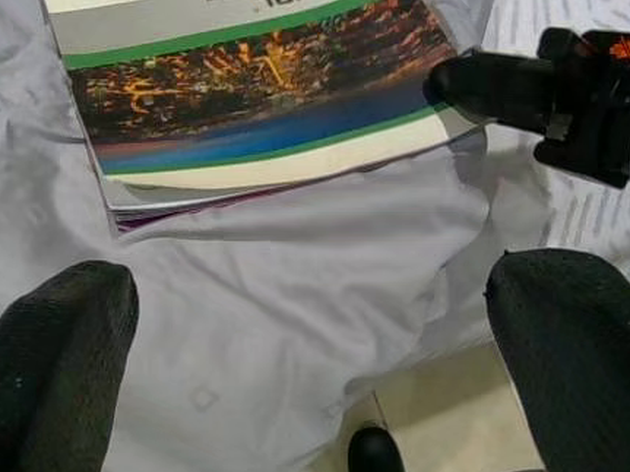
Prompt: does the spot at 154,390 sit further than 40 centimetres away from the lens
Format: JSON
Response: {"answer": false}

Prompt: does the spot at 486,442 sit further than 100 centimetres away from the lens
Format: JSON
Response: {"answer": false}

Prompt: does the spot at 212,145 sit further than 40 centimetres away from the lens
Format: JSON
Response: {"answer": false}

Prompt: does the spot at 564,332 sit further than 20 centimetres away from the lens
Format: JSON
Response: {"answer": false}

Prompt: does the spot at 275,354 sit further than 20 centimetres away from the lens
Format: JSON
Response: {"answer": true}

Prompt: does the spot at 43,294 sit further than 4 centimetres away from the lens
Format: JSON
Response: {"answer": true}

